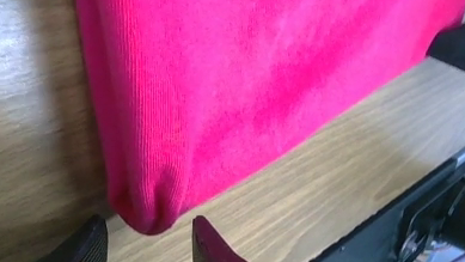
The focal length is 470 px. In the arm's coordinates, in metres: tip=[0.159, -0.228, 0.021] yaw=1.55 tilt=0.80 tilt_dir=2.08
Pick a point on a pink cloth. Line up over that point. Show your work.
Pink cloth: at (249, 2)
Where the gripper would land: (145, 226)
Gap right in the picture ≈ 0.042 m
Gap up in the picture ≈ 0.064 m
Picture right, in the arm's axes = (cos(yaw), sin(yaw)) = (cos(1.55), sin(1.55)) = (0.021, 1.000)
Picture up, in the arm's axes = (-sin(yaw), cos(yaw)) = (-1.000, 0.021)
Move = gap right * picture right + gap up * picture up = 0.042 * (0.021, 1.000) + 0.064 * (-1.000, 0.021) = (-0.063, 0.043) m
Goal = tip + move = (0.159, -0.228) + (-0.063, 0.043) = (0.096, -0.185) m
Distance to move = sqrt((-0.063)^2 + 0.043^2) = 0.076 m
Lined up before moving (within 0.02 m)? 0.076 >= 0.02, so no
